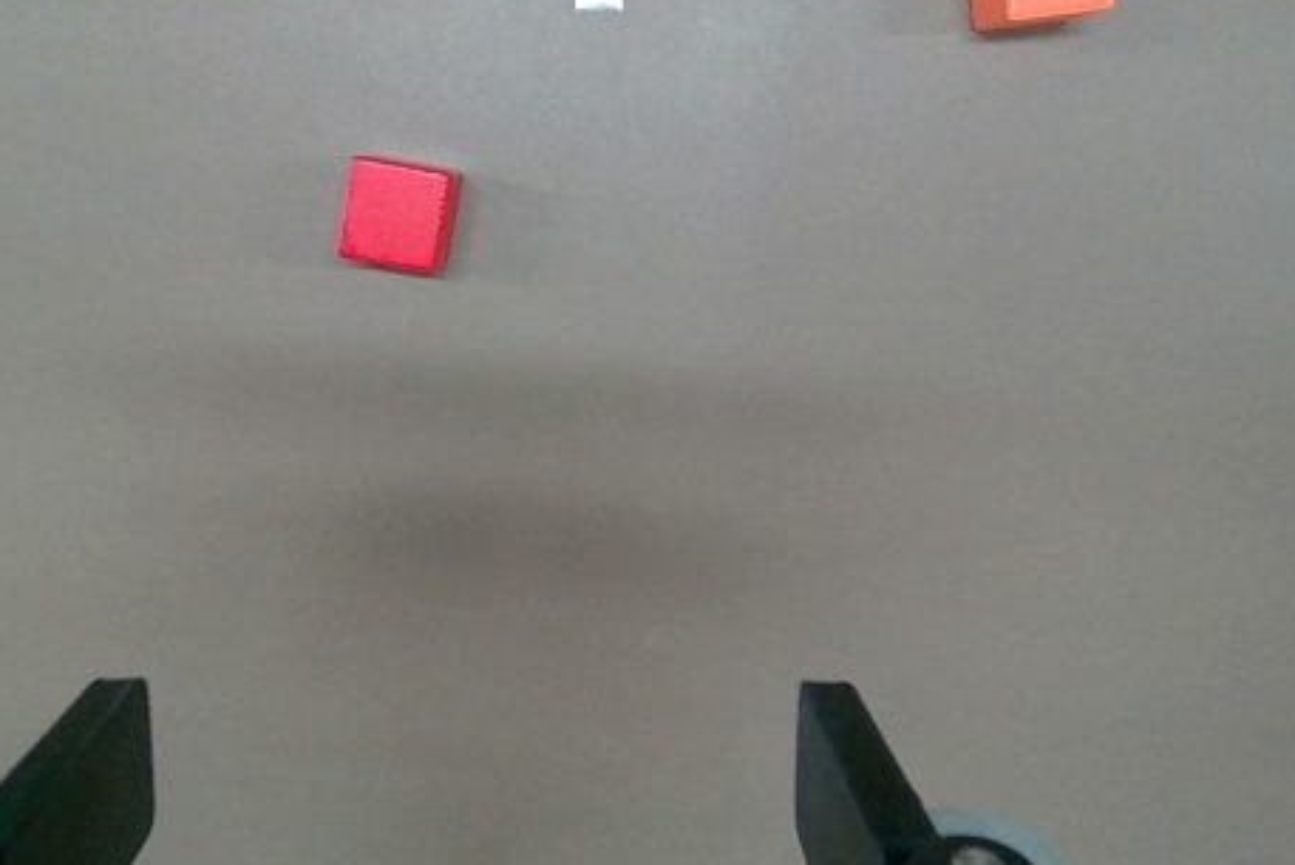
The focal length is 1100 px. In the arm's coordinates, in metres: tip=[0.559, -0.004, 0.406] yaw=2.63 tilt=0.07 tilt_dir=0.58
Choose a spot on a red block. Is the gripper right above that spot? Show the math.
Red block: pixel (403, 202)
Where the gripper would land: (555, 290)
Gap right in the picture ~ -0.069 m
Gap up in the picture ~ 0.050 m
Picture right, in the arm's axes = (cos(yaw), sin(yaw)) = (cos(2.63), sin(2.63)) = (-0.872, 0.490)
Picture up, in the arm's axes = (-sin(yaw), cos(yaw)) = (-0.490, -0.872)
Move = gap right * picture right + gap up * picture up = -0.069 * (-0.872, 0.490) + 0.050 * (-0.490, -0.872) = (0.036, -0.077) m
New position = tip + move = (0.559, -0.004) + (0.036, -0.077) = (0.595, -0.081) m
Length of the move = sqrt(0.036**2 + (-0.077)**2) = 0.085 m
Lined up (within 0.02 m)? 0.085 >= 0.02, so no
